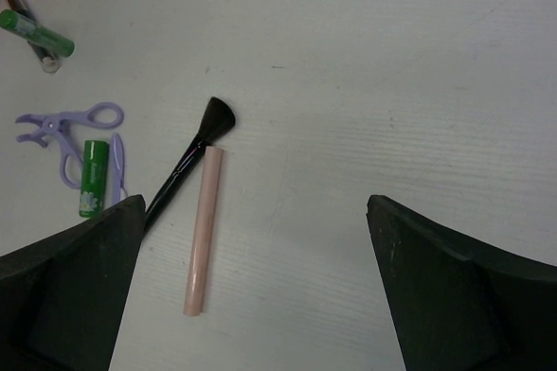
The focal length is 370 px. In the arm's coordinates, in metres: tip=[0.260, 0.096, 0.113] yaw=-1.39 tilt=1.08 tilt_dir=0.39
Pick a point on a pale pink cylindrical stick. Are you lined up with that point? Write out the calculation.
Pale pink cylindrical stick: at (202, 238)
Spot straight below the gripper: (319, 212)
Gap right in the picture ≈ -0.090 m
Gap up in the picture ≈ -0.018 m
Picture right, in the arm's axes = (cos(yaw), sin(yaw)) = (cos(-1.39), sin(-1.39)) = (0.180, -0.984)
Picture up, in the arm's axes = (-sin(yaw), cos(yaw)) = (0.984, 0.180)
Move = gap right * picture right + gap up * picture up = -0.090 * (0.180, -0.984) + (-0.018) * (0.984, 0.180) = (-0.034, 0.085) m
Target = tip + move = (0.260, 0.096) + (-0.034, 0.085) = (0.226, 0.181) m
Length of the move = sqrt((-0.034)^2 + 0.085^2) = 0.092 m
Lined up (within 0.02 m)? 0.092 >= 0.02, so no
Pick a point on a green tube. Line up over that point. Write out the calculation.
Green tube: at (14, 23)
Spot straight below the gripper: (319, 212)
Gap right in the picture ≈ -0.245 m
Gap up in the picture ≈ 0.164 m
Picture right, in the arm's axes = (cos(yaw), sin(yaw)) = (cos(-1.39), sin(-1.39)) = (0.180, -0.984)
Picture up, in the arm's axes = (-sin(yaw), cos(yaw)) = (0.984, 0.180)
Move = gap right * picture right + gap up * picture up = -0.245 * (0.180, -0.984) + 0.164 * (0.984, 0.180) = (0.117, 0.271) m
Target = tip + move = (0.260, 0.096) + (0.117, 0.271) = (0.377, 0.367) m
Length of the move = sqrt(0.117^2 + 0.271^2) = 0.295 m
Lined up before the move (within 0.02 m)? 0.295 >= 0.02, so no
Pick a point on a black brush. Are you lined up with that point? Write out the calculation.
Black brush: at (219, 117)
Spot straight below the gripper: (319, 212)
Gap right in the picture ≈ -0.075 m
Gap up in the picture ≈ 0.075 m
Picture right, in the arm's axes = (cos(yaw), sin(yaw)) = (cos(-1.39), sin(-1.39)) = (0.180, -0.984)
Picture up, in the arm's axes = (-sin(yaw), cos(yaw)) = (0.984, 0.180)
Move = gap right * picture right + gap up * picture up = -0.075 * (0.180, -0.984) + 0.075 * (0.984, 0.180) = (0.060, 0.087) m
Target = tip + move = (0.260, 0.096) + (0.060, 0.087) = (0.320, 0.183) m
Length of the move = sqrt(0.060^2 + 0.087^2) = 0.106 m
Lined up (within 0.02 m)? 0.106 >= 0.02, so no
